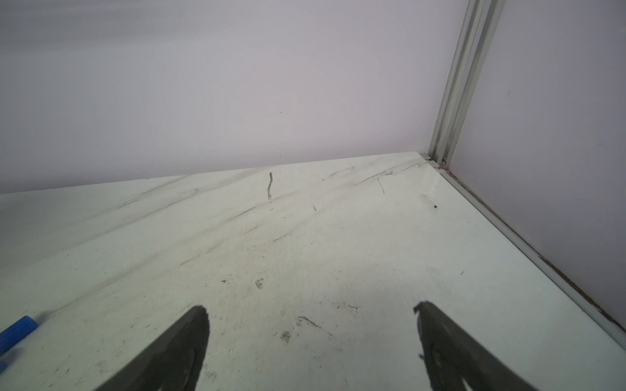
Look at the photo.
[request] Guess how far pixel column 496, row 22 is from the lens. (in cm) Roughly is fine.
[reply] 30 cm.
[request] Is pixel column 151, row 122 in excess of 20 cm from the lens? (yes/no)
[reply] Yes.
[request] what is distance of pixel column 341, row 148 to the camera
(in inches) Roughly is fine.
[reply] 16 in.
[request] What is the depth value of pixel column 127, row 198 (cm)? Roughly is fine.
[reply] 34 cm.
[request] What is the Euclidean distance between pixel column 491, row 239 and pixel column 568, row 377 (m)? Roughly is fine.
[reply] 0.12 m.
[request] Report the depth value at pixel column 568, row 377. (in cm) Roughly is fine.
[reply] 15 cm.
